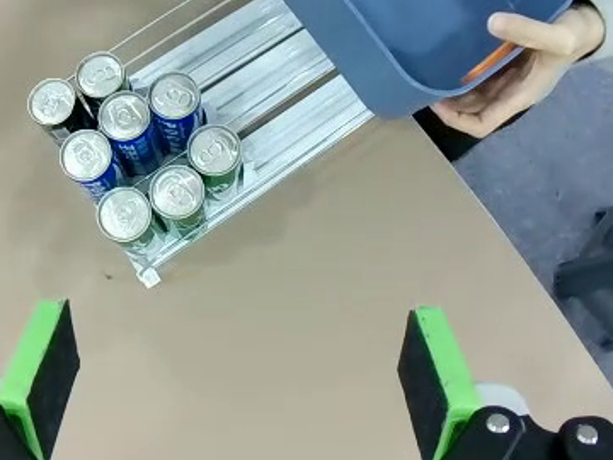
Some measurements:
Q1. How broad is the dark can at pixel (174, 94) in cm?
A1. Something like 5 centimeters.

